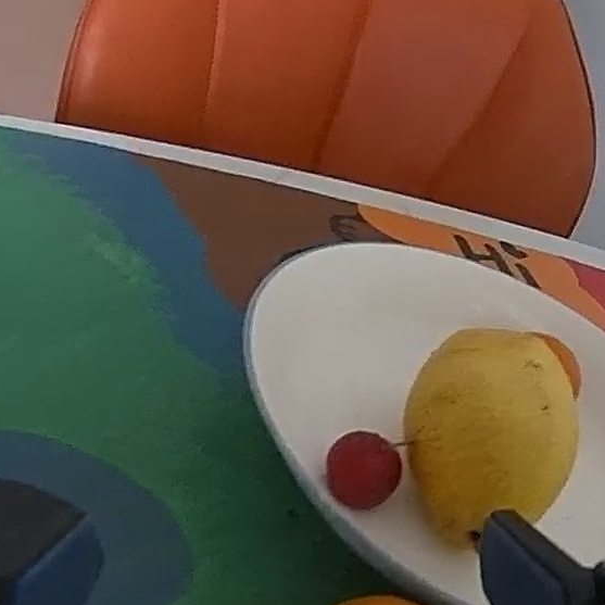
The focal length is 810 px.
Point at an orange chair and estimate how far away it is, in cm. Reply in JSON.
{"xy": [332, 42], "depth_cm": 68.6}
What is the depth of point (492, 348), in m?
0.26
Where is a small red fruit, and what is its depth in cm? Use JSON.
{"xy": [362, 466], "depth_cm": 25.5}
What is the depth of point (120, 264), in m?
0.34
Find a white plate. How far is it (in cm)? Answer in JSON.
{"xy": [301, 304], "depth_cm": 30.2}
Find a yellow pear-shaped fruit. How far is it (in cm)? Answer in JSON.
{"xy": [491, 433], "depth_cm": 24.5}
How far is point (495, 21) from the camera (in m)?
0.69
